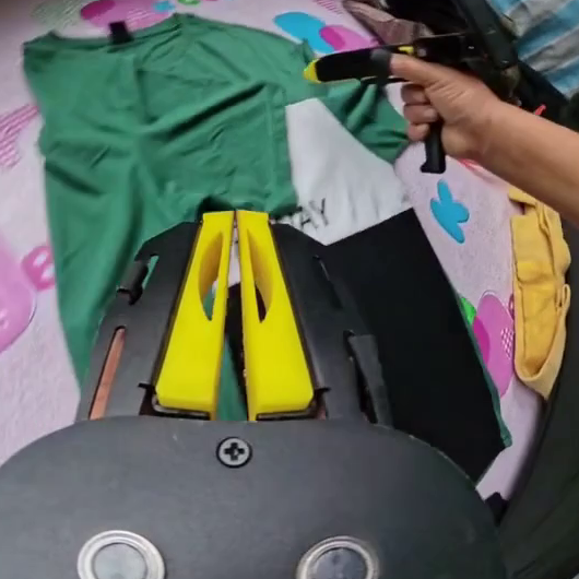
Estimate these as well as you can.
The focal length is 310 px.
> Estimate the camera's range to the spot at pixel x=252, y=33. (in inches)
about 12.7 inches
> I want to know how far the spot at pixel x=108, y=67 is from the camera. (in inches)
about 8.9 inches
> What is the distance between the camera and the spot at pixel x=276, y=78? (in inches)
about 12.4 inches
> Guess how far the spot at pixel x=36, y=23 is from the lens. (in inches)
about 8.0 inches
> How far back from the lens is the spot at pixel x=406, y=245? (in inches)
about 12.6 inches
